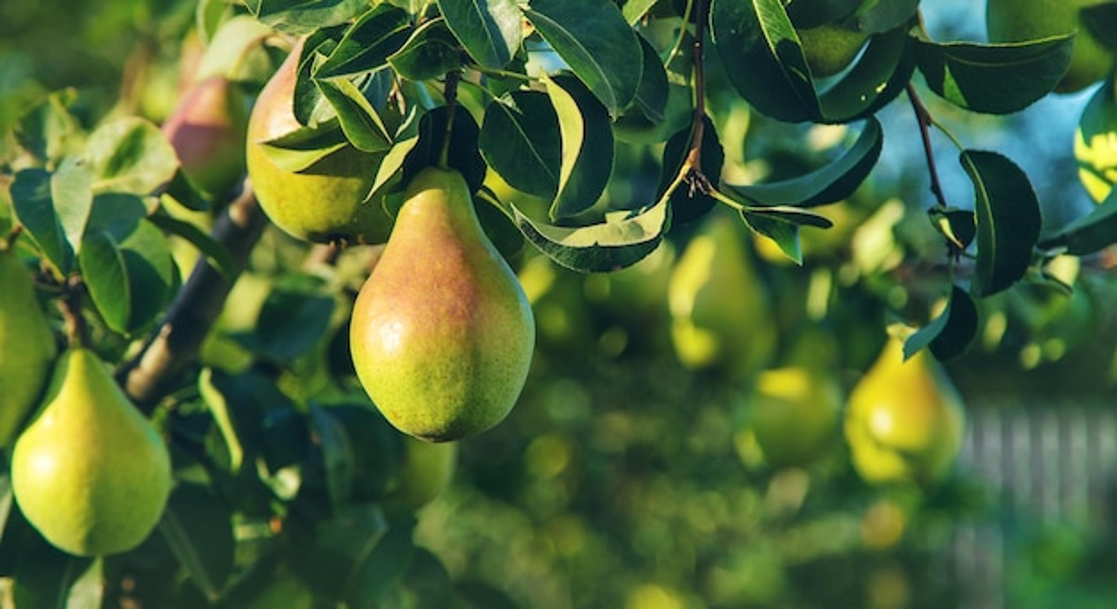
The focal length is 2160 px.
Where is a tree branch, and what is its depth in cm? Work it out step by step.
Location: (193, 308)
Opposite edges: (136, 404), (256, 200)
Span in the image = sqrt((256 - 136)^2 + (404 - 200)^2) = 237 px
Actual span ≈ 11.5 cm
Distance from the camera = focal length * actual span / span in the image = 2160 * 11.5 / 237 = 104.8 cm
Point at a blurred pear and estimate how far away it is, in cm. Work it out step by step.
Location: (719, 302)
Opposite edges: (711, 215), (730, 377)
Span in the image = sqrt((730 - 711)^2 + (377 - 215)^2) = 163 px
Actual span ≈ 10.2 cm
Distance from the camera = focal length * actual span / span in the image = 2160 * 10.2 / 163 = 135.2 cm
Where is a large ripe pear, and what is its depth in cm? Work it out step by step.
Location: (443, 318)
Opposite edges: (436, 168), (446, 440)
Span in the image = sqrt((446 - 436)^2 + (440 - 168)^2) = 272 px
Actual span ≈ 9.6 cm
Distance from the camera = focal length * actual span / span in the image = 2160 * 9.6 / 272 = 76.2 cm
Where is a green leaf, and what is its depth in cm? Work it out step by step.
Location: (994, 72)
Opposite edges: (923, 74), (1066, 70)
Span in the image = sqrt((1066 - 923)^2 + (74 - 70)^2) = 143 px
Actual span ≈ 5.5 cm
Distance from the camera = focal length * actual span / span in the image = 2160 * 5.5 / 143 = 83.1 cm
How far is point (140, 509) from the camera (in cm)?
92.4
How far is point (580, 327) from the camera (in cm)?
134.7
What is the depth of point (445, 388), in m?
0.758
